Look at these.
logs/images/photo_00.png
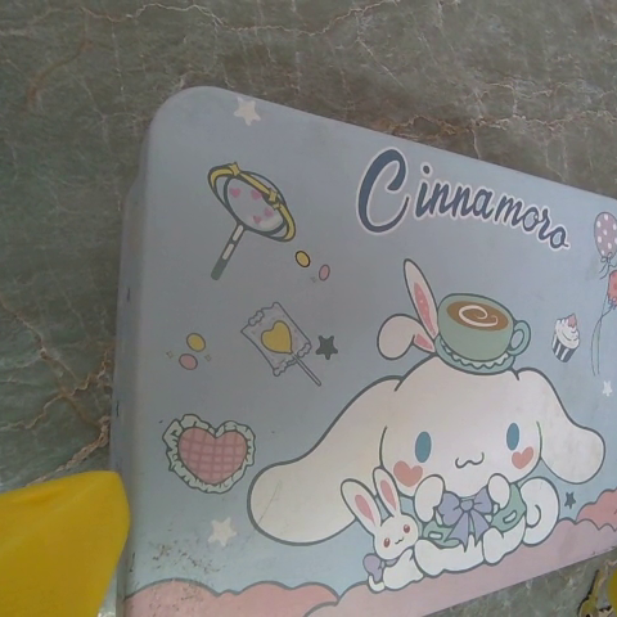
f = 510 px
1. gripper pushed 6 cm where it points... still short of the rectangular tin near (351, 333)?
no
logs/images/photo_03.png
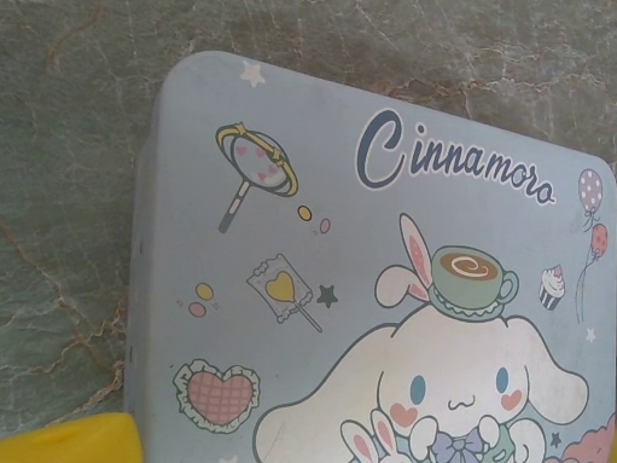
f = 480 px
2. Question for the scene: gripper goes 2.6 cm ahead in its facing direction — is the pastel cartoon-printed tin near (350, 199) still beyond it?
yes
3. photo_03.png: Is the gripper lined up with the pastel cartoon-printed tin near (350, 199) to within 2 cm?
no
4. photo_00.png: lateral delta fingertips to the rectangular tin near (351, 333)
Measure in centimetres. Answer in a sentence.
The off-center distance of the rectangular tin near (351, 333) from the gripper centerline is 0.6 cm to the left.
